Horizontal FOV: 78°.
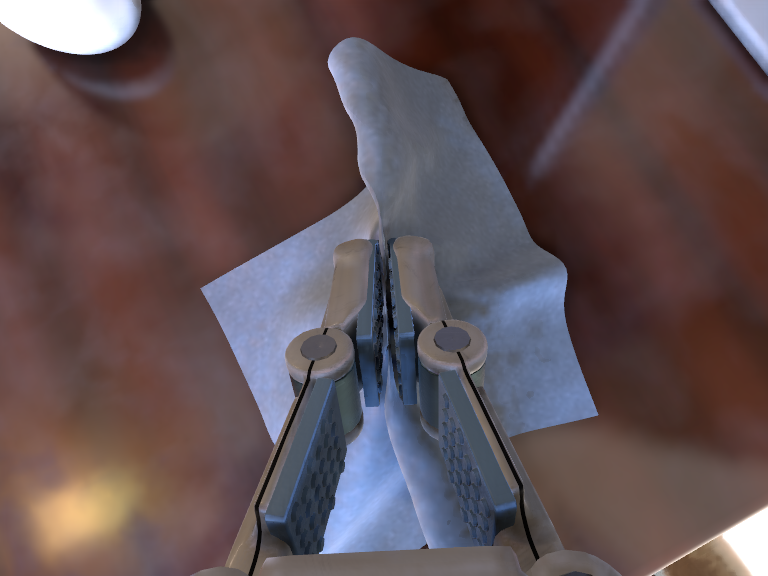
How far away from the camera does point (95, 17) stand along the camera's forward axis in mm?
197

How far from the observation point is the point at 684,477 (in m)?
0.18

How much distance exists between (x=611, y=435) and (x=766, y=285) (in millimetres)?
88

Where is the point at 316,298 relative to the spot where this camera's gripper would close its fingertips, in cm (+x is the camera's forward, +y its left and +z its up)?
(4.7, 2.7, -0.1)

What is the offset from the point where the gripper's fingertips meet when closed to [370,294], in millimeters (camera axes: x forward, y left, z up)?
(-18, 4, 1)

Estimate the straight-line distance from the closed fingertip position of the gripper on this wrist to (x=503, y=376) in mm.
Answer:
70

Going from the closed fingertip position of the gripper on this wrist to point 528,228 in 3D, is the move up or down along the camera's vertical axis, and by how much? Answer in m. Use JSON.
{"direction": "up", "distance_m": 0.028}

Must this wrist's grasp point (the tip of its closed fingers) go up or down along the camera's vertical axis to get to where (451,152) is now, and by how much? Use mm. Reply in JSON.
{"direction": "up", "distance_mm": 59}

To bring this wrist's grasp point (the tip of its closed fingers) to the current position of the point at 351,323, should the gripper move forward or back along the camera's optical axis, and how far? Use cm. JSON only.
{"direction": "back", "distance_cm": 2.5}

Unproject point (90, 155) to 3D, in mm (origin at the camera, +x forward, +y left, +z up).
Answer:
(212, 131, 59)

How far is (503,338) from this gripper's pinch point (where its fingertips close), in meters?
0.07

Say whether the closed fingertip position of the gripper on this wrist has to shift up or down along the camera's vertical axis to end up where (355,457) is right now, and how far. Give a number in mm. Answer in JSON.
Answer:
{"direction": "down", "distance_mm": 49}

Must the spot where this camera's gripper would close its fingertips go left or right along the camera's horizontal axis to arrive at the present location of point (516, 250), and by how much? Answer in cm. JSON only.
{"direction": "right", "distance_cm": 5.2}

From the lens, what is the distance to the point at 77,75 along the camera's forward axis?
220 mm

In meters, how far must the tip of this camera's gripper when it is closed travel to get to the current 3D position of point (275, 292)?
0.07

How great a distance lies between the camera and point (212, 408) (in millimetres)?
190

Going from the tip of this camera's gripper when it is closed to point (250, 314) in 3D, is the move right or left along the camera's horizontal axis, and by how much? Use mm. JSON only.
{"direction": "left", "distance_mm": 55}

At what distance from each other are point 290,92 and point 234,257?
0.08 metres

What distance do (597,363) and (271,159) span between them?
0.16m

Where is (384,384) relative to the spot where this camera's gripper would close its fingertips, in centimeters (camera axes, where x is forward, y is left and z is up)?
(0.7, 0.0, -2.6)
